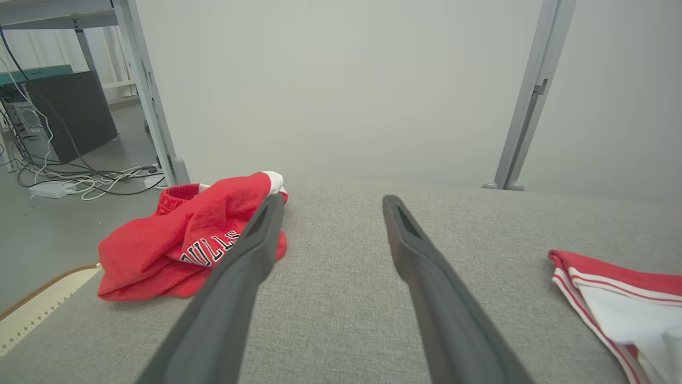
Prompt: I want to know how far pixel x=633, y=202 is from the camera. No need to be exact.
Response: I'd estimate 0.38m.

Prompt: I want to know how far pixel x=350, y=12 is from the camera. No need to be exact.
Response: I'd estimate 0.58m.

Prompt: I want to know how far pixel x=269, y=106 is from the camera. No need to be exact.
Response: I'd estimate 0.72m.

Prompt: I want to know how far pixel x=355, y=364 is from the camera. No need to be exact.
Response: I'd estimate 0.18m.

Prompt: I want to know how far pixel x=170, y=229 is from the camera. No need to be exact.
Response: I'd estimate 0.23m.

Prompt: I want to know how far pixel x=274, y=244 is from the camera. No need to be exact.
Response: I'd estimate 0.09m.

